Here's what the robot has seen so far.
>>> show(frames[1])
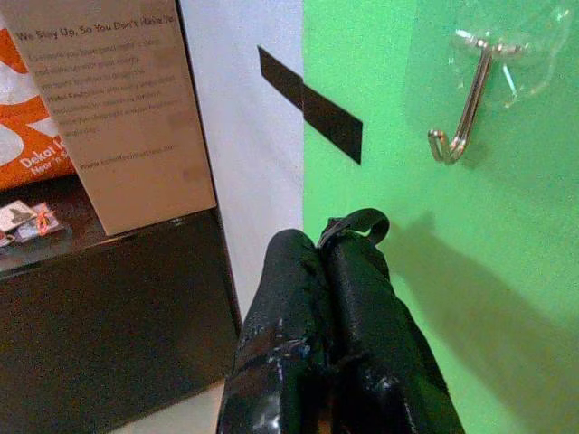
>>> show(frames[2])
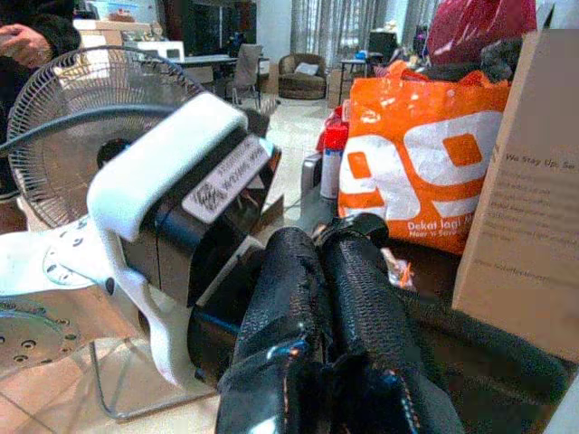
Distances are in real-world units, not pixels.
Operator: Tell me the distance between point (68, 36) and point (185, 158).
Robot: 44.8 inches.
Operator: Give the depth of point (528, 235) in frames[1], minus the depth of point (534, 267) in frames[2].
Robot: -15.3 inches.
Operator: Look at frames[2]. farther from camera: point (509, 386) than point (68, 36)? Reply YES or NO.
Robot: NO.
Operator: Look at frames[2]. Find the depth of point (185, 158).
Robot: 3.3 inches.
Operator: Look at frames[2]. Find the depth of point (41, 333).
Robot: 6.7 inches.
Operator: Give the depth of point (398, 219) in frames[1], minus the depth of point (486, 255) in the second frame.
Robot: -14.5 inches.
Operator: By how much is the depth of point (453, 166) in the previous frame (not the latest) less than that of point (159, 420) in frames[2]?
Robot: 34.1 inches.
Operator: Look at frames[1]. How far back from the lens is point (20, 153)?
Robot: 23.5 inches.
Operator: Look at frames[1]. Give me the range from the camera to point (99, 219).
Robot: 22.2 inches.
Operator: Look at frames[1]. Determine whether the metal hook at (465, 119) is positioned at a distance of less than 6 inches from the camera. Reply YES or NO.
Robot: YES.
